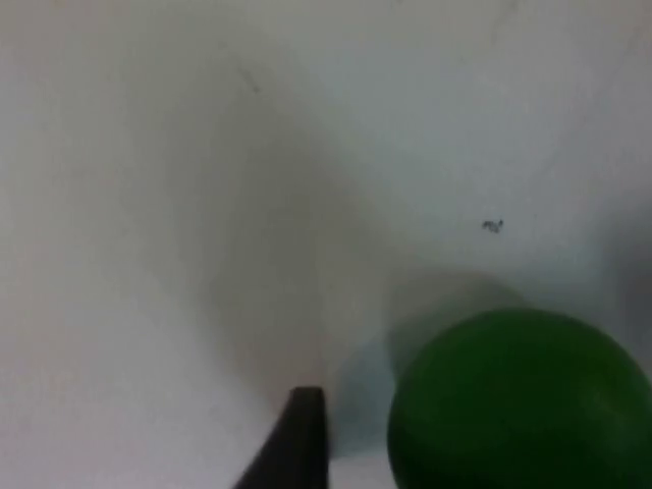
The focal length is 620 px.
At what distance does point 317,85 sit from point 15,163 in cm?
5.3

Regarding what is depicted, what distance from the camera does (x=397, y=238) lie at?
11.5 centimetres

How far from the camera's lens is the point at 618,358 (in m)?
0.099

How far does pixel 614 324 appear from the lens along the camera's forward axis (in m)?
0.122

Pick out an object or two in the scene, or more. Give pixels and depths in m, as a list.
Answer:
- green ball [520, 402]: 0.095 m

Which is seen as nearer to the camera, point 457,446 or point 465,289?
point 457,446

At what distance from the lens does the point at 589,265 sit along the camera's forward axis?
11.9cm

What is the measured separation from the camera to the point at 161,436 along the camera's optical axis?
118 millimetres

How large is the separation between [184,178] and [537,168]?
6.4 centimetres

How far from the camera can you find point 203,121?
10.8 centimetres

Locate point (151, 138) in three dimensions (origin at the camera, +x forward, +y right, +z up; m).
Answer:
(0.108, -0.031, 0.020)

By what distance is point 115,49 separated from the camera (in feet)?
0.344

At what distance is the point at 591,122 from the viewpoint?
0.374ft

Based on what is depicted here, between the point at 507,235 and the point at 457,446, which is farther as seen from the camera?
the point at 507,235

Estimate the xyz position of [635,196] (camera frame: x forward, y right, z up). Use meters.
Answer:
(0.117, 0.057, 0.011)

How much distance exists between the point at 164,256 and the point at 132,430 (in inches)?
1.33
